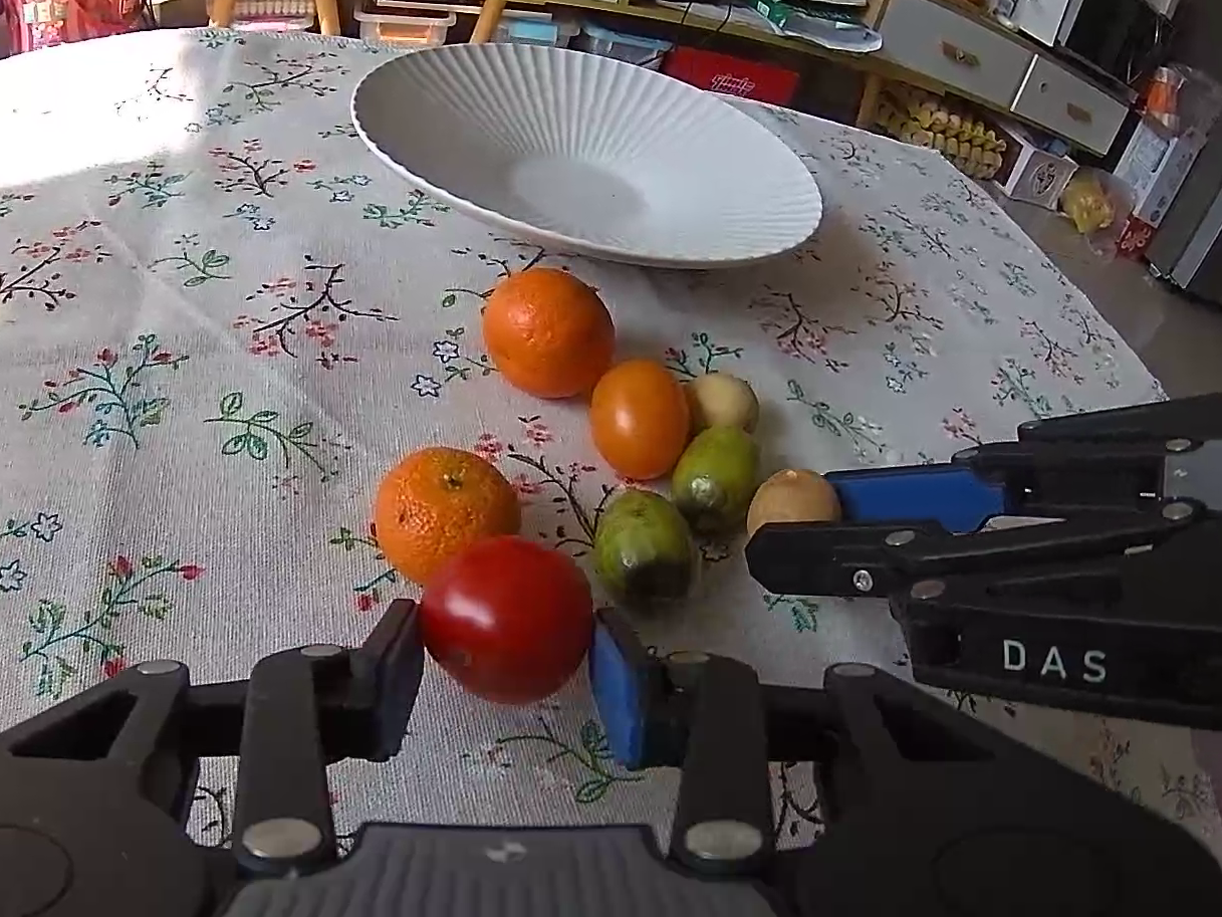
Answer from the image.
<question>What's farther from the viewpoint: the red tomato near (507, 616) or the white ribbed plate near (585, 154)?</question>
<answer>the white ribbed plate</answer>
<question>What's the grasp width for the red tomato near (507, 616) (centimetres)?</question>
<answer>3.3 cm</answer>
<question>Find the distance between the white ribbed plate near (585, 154) and the red tomato near (507, 616). I need it in centimetres.</question>
<answer>28.4 cm</answer>
